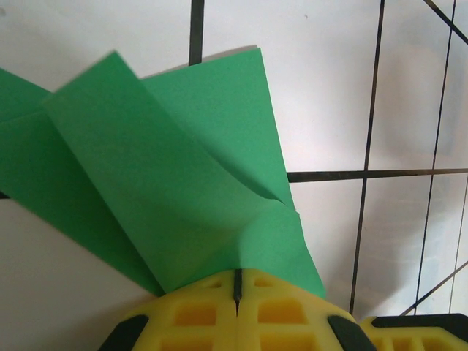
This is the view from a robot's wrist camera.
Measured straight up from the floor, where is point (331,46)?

about 0.0 cm

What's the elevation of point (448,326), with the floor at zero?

about 4.1 cm

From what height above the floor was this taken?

about 6.9 cm

